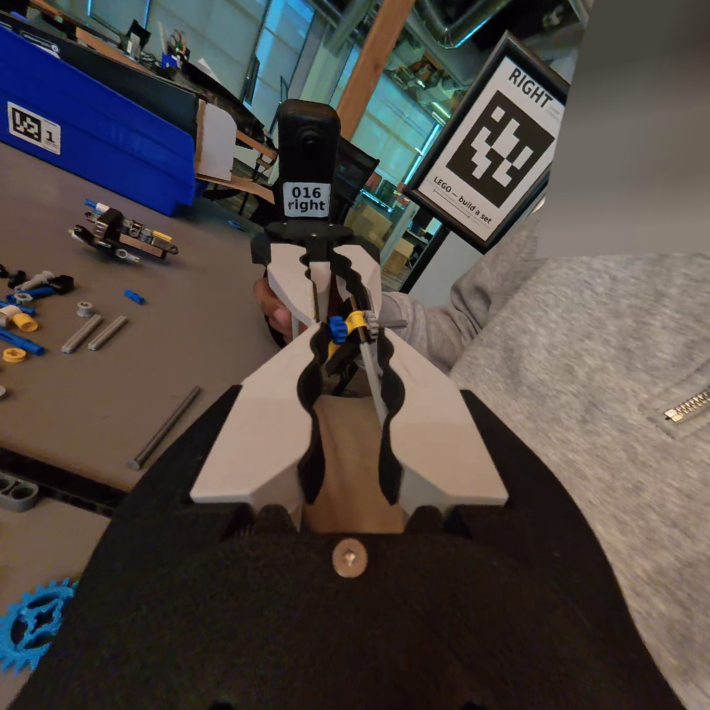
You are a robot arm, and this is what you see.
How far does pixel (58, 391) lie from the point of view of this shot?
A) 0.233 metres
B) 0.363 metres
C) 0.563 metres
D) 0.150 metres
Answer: D
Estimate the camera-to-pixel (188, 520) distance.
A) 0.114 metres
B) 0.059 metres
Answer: B
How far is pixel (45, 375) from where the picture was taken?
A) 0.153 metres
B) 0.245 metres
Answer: A
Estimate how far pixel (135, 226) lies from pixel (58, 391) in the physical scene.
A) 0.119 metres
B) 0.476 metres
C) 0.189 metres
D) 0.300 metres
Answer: C
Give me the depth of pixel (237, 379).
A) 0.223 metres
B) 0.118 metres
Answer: A
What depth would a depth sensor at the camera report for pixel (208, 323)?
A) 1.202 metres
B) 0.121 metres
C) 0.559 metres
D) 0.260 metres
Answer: D
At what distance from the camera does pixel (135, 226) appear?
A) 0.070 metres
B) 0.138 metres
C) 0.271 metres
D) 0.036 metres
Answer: C
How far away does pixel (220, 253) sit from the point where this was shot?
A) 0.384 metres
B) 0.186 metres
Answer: A
